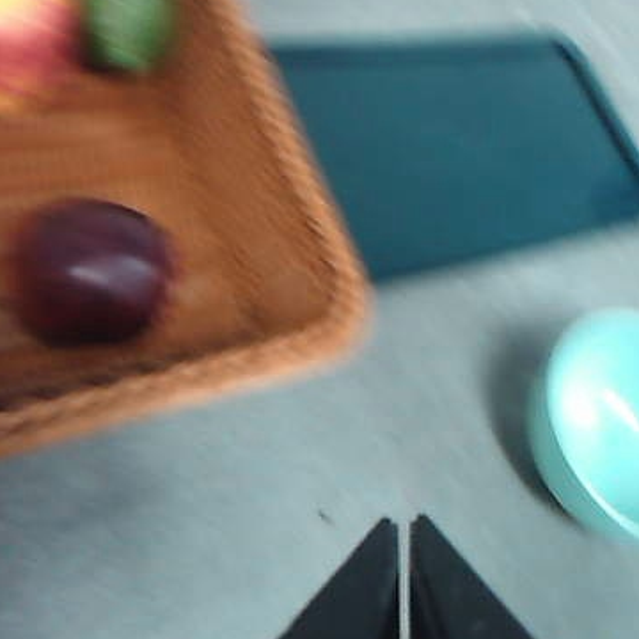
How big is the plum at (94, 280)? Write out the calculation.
Actual size ≈ 5.5 cm
Edges: (91, 200), (97, 342)
Size in pixels = √((97 − 91)² + (342 − 200)²) = 142 px
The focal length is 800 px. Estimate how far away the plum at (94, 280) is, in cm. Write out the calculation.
Depth = focal length × actual size / size in pixels = 800 × 5.5 / 142 = 31.0 cm
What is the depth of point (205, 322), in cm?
37.3
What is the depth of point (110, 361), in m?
0.348
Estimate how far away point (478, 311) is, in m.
0.452
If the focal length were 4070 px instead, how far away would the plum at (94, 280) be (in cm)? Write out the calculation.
Depth = focal length × actual size / size in pixels = 4070 × 5.5 / 142 = 157.6 cm
